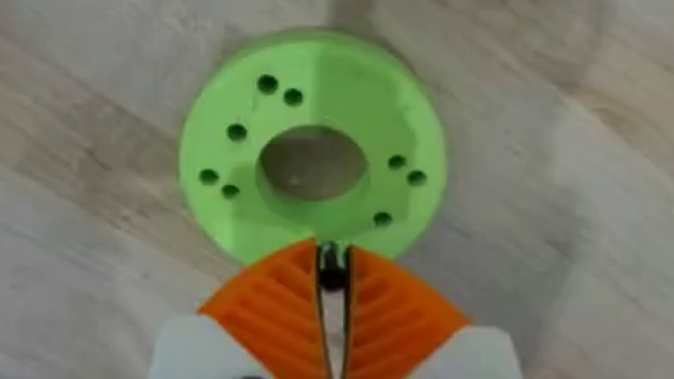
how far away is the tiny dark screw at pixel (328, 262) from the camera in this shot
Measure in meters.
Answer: 0.193
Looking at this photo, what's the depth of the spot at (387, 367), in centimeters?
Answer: 15.8
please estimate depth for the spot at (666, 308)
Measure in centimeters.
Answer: 26.1
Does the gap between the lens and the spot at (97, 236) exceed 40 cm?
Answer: no
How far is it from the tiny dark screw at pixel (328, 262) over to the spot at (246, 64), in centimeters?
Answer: 6.4
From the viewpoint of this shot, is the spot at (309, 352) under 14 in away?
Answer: yes
